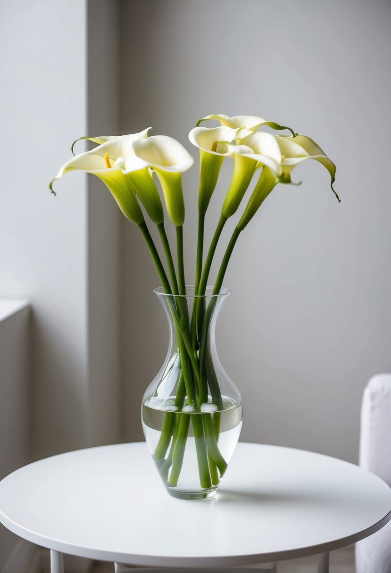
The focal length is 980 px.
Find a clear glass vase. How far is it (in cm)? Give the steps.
Location: (193, 400)
Endpoints: (191, 498), (193, 288)
Size in pixels = √((193 - 191)² + (498 - 288)²) = 210 px
Real size ≈ 26.4 cm
Depth = focal length × real size / size in pixels = 980 × 26.4 / 210 = 123.2 cm
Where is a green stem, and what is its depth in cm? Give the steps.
Location: (214, 299)
Endpoints: (199, 370), (236, 227)
Size in pixels = √((236 - 199)² + (370 - 227)²) = 148 px
Real size ≈ 18.7 cm
Depth = focal length × real size / size in pixels = 980 × 18.7 / 148 = 123.8 cm
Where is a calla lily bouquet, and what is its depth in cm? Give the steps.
Location: (141, 188)
Endpoints: (172, 486), (201, 119)
Size in pixels = √((201 - 172)² + (486 - 119)²) = 368 px
Real size ≈ 45.8 cm
Depth = focal length × real size / size in pixels = 980 × 45.8 / 368 = 122.0 cm
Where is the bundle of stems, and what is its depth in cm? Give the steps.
Location: (192, 360)
Endpoints: (199, 215), (201, 486)
Size in pixels = √((201 - 199)² + (486 - 215)²) = 271 px
Real size ≈ 34.1 cm
Depth = focal length × real size / size in pixels = 980 × 34.1 / 271 = 123.3 cm
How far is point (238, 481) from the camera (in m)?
1.320
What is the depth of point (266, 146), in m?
1.159
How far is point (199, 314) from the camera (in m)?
1.233
